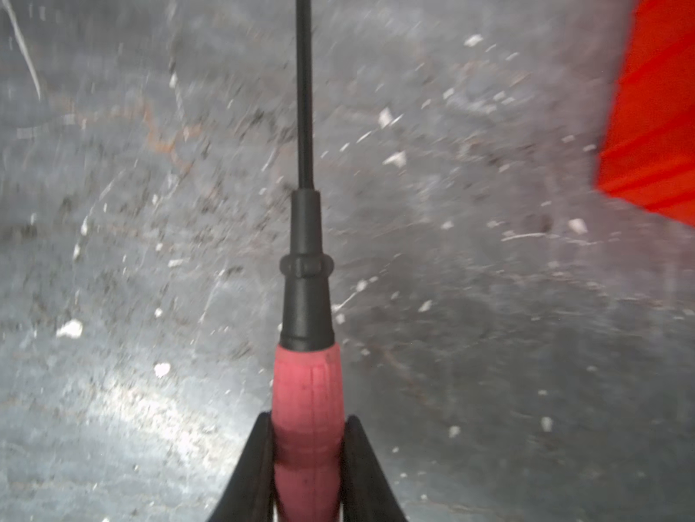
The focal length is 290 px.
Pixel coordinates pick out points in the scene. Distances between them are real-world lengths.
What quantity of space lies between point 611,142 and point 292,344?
22.0 cm

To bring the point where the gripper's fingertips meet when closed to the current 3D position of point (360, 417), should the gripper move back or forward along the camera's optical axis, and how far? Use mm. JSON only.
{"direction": "forward", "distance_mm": 59}

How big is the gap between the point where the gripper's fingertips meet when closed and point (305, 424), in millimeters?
28

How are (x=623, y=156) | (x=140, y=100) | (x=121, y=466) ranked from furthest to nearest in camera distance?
(x=623, y=156)
(x=140, y=100)
(x=121, y=466)

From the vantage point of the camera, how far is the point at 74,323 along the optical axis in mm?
136

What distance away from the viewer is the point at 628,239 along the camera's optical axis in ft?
0.613

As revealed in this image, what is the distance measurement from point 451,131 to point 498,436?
15.9cm

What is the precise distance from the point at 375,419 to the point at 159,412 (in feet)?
0.360

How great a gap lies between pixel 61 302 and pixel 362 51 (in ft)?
0.698

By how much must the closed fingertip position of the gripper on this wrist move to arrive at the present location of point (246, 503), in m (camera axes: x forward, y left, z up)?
(-0.036, 0.009, 0.004)

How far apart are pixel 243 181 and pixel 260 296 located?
0.061m

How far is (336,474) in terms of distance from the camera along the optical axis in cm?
7.4

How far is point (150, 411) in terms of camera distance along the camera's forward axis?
0.137 m

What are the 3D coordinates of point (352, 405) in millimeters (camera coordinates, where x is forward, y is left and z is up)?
(153, -2, -70)

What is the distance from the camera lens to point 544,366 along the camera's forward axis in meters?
0.171

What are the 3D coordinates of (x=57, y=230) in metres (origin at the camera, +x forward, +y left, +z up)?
(0.139, 0.155, 0.015)

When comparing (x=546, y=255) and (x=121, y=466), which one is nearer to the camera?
(x=121, y=466)

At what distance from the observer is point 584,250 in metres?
0.182

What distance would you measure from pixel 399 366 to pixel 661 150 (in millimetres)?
160

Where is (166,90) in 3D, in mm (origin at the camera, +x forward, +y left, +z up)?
(156, 105, 92)

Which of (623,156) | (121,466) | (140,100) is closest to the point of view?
(121,466)

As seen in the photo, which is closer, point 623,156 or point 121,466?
point 121,466

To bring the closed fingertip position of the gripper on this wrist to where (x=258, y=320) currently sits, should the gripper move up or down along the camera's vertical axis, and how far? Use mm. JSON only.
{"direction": "up", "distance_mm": 21}

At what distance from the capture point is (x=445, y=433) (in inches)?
6.26

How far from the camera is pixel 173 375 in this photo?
0.460ft

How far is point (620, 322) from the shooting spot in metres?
0.180
